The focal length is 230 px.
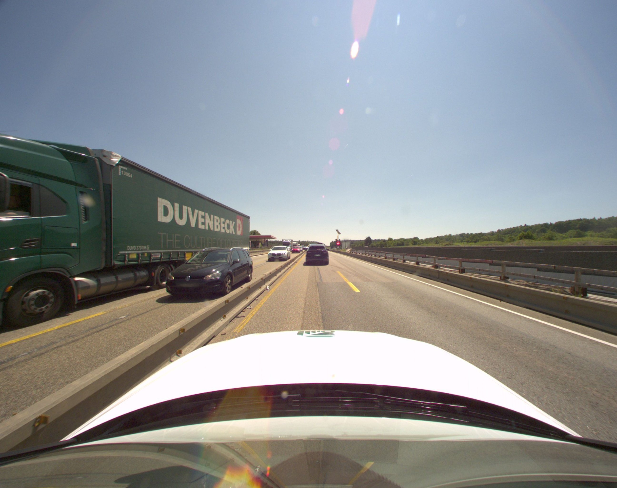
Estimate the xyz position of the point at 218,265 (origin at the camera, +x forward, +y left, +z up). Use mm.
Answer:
(7572, 3091, -743)

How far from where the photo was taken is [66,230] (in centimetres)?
512

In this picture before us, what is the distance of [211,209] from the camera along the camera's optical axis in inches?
483

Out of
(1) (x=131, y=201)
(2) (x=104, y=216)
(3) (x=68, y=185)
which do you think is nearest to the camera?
(3) (x=68, y=185)

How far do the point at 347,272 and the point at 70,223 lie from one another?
10563 millimetres

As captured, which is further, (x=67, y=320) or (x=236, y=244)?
(x=236, y=244)

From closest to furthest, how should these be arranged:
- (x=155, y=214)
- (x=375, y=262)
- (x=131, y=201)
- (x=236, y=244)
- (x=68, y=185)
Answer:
1. (x=68, y=185)
2. (x=131, y=201)
3. (x=155, y=214)
4. (x=236, y=244)
5. (x=375, y=262)

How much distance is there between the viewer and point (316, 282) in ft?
31.0

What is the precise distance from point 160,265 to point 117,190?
3.15 metres

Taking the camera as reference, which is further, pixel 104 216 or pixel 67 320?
pixel 104 216

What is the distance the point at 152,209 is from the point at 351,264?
13.8m

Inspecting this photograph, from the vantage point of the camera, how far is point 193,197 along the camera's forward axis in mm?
10456

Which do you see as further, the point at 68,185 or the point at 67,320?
the point at 68,185

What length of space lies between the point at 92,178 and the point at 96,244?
161 cm

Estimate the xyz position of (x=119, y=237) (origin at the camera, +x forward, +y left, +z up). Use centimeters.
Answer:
(637, 533, 13)

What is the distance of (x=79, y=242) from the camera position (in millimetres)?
5375

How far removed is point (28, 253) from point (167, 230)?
4172mm

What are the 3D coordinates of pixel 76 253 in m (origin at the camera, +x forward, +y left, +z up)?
(5.33, 5.46, -0.24)

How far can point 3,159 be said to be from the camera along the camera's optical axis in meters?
4.23

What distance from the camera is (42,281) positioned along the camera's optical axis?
4.65 metres

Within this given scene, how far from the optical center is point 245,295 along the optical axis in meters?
5.92

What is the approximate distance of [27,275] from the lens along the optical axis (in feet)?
14.5

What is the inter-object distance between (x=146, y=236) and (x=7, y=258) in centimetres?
335
